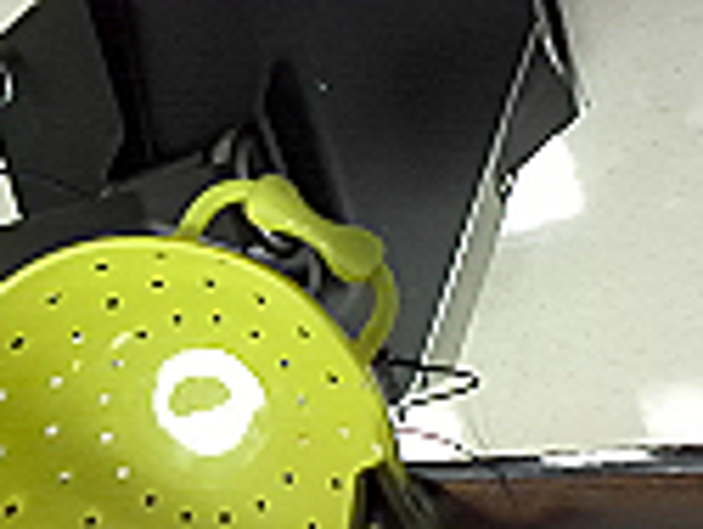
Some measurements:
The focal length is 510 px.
Operator: Next: the spot at (553, 334) or the spot at (373, 492), which is closer to the camera?
Robot: the spot at (373, 492)
Operator: Next: the spot at (210, 346) or the spot at (604, 132), which is closer to the camera?
Robot: the spot at (210, 346)
Operator: Next: the spot at (340, 368) or the spot at (587, 391), which is closer to the camera?
Robot: the spot at (340, 368)
Operator: Guess how far the spot at (463, 469) is from the lens. In centimeters, please.
Robot: about 87.7 cm
Operator: How long would a straight line from the spot at (553, 334) to the spot at (587, 391) be? In centimeters, please.
Robot: about 9.4 cm
